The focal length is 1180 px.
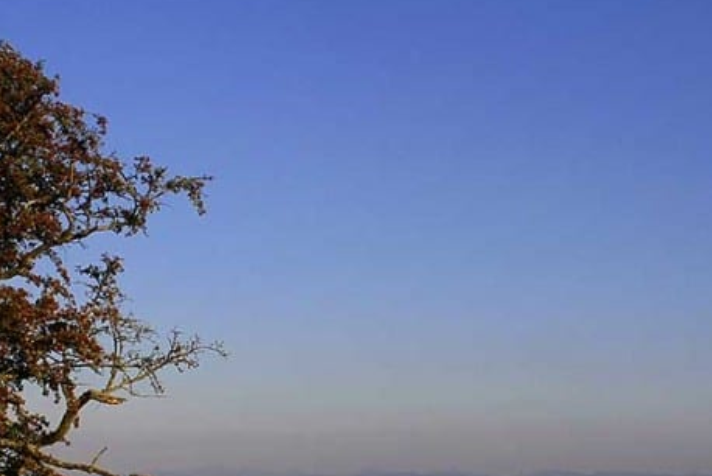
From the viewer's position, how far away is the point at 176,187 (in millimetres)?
13514

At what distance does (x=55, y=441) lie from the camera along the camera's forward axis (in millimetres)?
12526

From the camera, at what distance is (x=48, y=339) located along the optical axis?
40.5 ft

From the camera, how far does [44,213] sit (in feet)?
42.2

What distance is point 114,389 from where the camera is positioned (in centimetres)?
1274

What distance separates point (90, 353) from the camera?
12.5 metres

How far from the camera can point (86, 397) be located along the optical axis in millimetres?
12582

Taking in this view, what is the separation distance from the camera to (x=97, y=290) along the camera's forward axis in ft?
43.1
